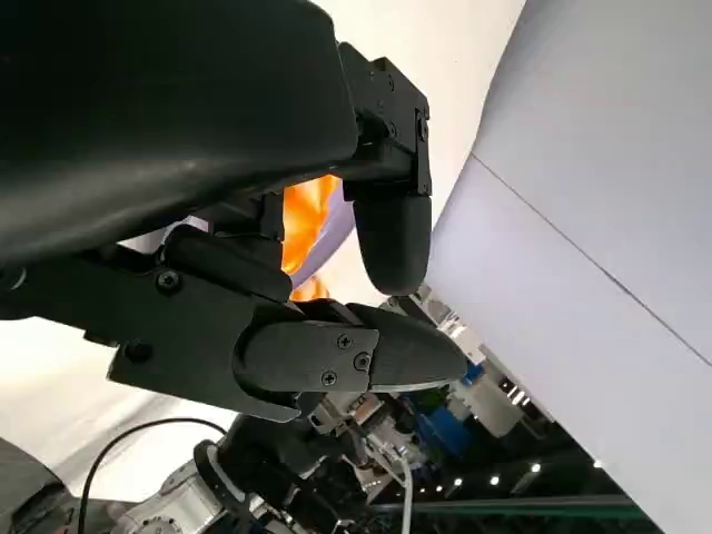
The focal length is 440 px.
> Is it the case that the point at <683, 508> is closer to the camera than the point at <422, 510>? Return a boolean.
True
> Find which of the point at <482, 460> and the point at <652, 203> lies farther from the camera.
The point at <482, 460>.
> I need to know which of the point at <534, 452> and the point at <527, 345> is farther from the camera.
The point at <534, 452>.
> If I'm looking through this camera, how far away is the point at <452, 467>? (in cm)
Around 436 cm.
> Estimate how far the point at <652, 203> lies from the point at <683, 508> in the physical scene. (in cm)
Around 52 cm.
> How long would a straight line from the point at <534, 452> to the point at <527, 345> be? (in cm)
Around 370 cm.
